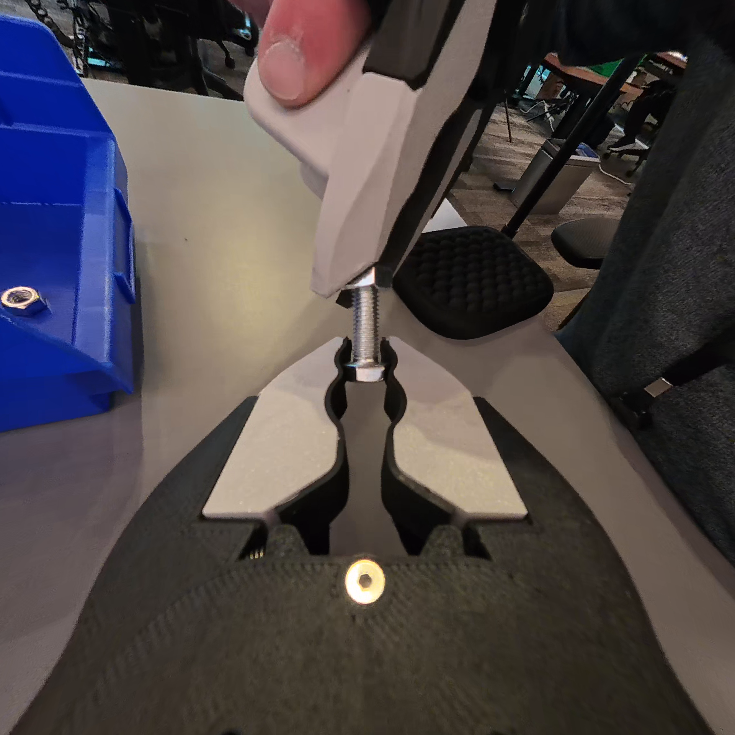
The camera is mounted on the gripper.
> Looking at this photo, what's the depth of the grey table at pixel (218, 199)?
~29.2cm
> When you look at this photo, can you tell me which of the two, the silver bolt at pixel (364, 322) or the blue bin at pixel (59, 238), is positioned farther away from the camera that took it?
The blue bin
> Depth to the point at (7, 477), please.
~14.5cm
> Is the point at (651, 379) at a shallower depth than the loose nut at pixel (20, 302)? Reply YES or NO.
NO
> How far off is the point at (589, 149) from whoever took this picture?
~208.2cm
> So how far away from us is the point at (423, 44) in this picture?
~6.5cm
